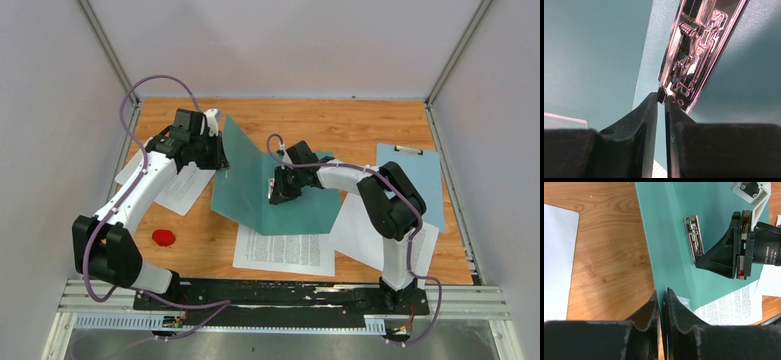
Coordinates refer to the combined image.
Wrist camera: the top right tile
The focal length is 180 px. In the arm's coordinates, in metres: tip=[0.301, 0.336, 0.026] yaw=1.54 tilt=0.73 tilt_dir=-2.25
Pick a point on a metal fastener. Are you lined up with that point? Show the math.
Metal fastener: pixel (702, 37)
Where the gripper would land if it went straight down: (666, 93)
Offset right in the image ~ 0.032 m
Offset up in the image ~ 0.054 m
Image right, in the arm's axes = (cos(yaw), sin(yaw)) = (cos(1.54), sin(1.54)) = (0.031, 1.000)
Image up, in the arm's axes = (-sin(yaw), cos(yaw)) = (-1.000, 0.031)
Move = offset right * image right + offset up * image up = 0.032 * (0.031, 1.000) + 0.054 * (-1.000, 0.031) = (-0.053, 0.034) m
New position = tip + move = (0.301, 0.336) + (-0.053, 0.034) = (0.248, 0.370) m
Distance to move = sqrt((-0.053)**2 + 0.034**2) = 0.063 m
Lined up (within 0.02 m)? 0.063 >= 0.02, so no
